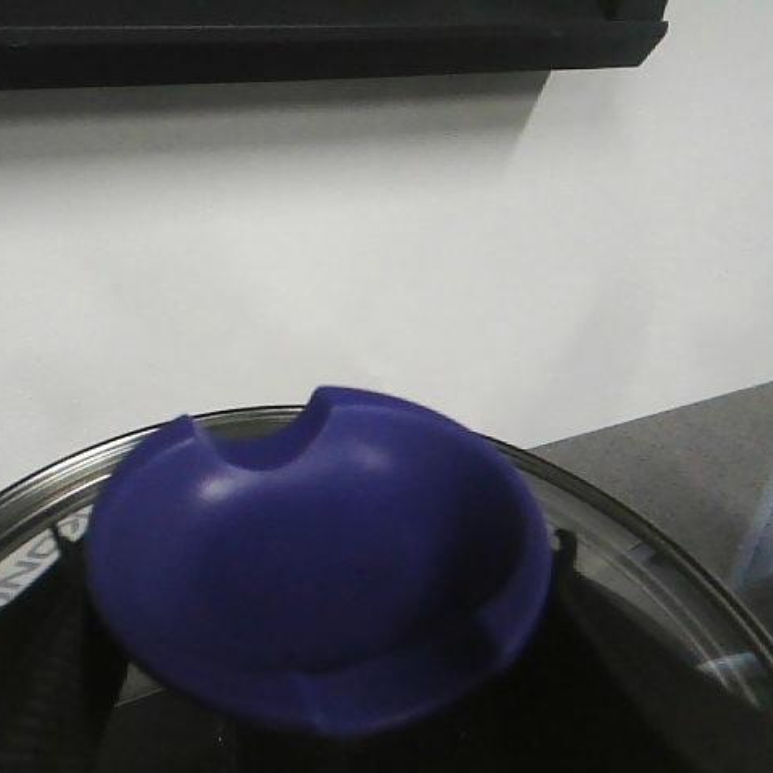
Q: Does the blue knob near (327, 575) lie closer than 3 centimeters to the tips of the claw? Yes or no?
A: Yes
